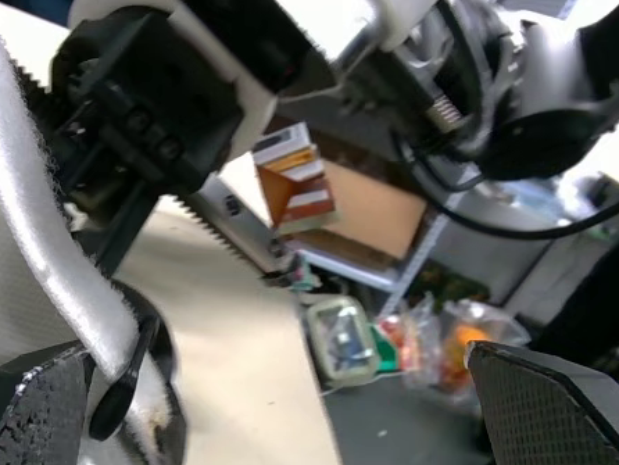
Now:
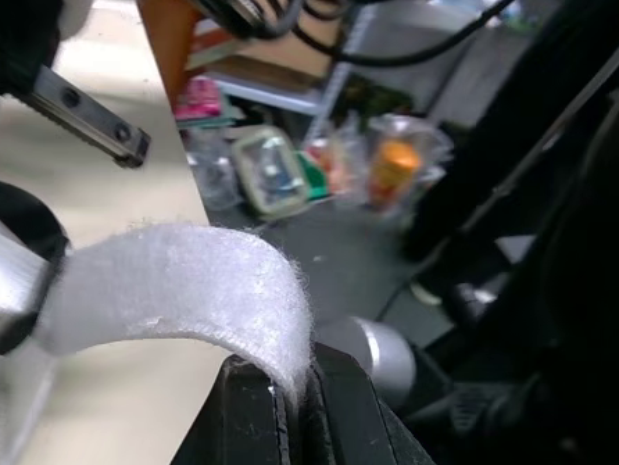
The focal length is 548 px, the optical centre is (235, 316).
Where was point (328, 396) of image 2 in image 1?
on the gripper
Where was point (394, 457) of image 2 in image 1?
on the gripper
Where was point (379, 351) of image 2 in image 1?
out of view
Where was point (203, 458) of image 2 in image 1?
on the gripper
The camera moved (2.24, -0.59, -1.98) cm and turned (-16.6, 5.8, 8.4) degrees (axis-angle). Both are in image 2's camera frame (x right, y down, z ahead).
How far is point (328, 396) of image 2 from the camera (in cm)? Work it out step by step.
In image 1: it moves with the camera, so can't triangulate
Estimated depth ≈ 7.2 cm
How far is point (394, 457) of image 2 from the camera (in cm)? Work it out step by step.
In image 1: it moves with the camera, so can't triangulate
Estimated depth ≈ 6.6 cm
